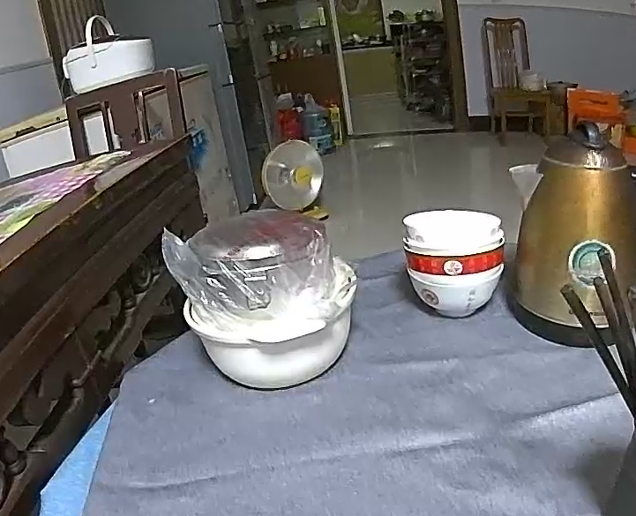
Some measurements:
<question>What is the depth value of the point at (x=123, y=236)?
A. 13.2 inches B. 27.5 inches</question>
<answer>B. 27.5 inches</answer>
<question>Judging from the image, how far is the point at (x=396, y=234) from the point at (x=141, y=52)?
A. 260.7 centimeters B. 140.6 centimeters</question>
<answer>B. 140.6 centimeters</answer>
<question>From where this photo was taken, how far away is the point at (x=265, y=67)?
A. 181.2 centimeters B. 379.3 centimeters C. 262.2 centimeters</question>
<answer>B. 379.3 centimeters</answer>
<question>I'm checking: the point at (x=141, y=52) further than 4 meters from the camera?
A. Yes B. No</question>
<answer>B. No</answer>
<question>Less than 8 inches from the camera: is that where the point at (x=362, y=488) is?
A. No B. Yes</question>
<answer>A. No</answer>
